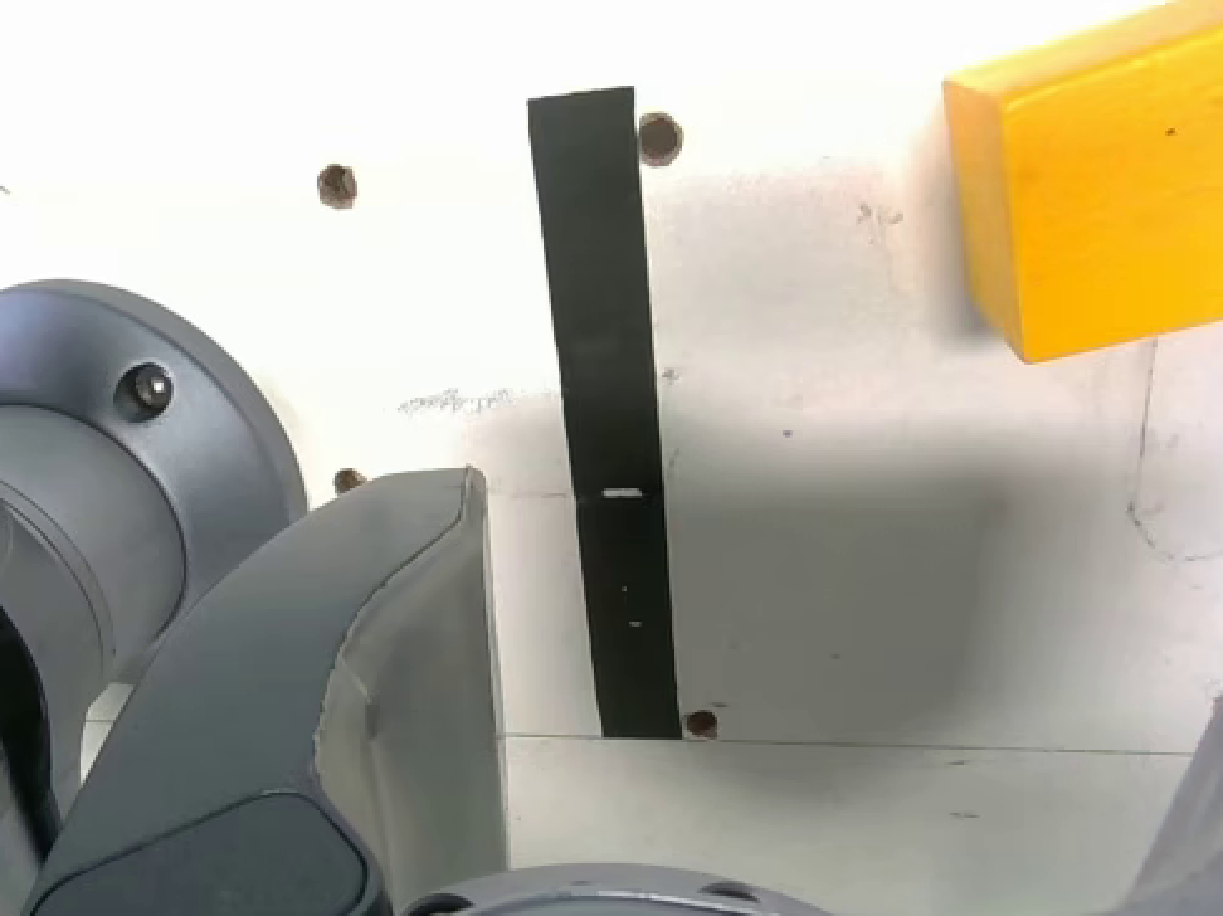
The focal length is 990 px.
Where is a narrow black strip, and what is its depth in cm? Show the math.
Location: (600, 396)
Opposite edges: (579, 95), (634, 737)
Apparent span = √((634 − 579)² + (737 − 95)²) = 644 px
Real span ≈ 14.8 cm
Distance from the camera = focal length × real span / apparent span = 990 × 14.8 / 644 = 22.8 cm
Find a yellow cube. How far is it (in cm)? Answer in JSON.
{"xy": [1126, 167], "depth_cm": 13.4}
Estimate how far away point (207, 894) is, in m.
0.07
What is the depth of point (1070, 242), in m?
0.14
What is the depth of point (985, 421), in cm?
19.4
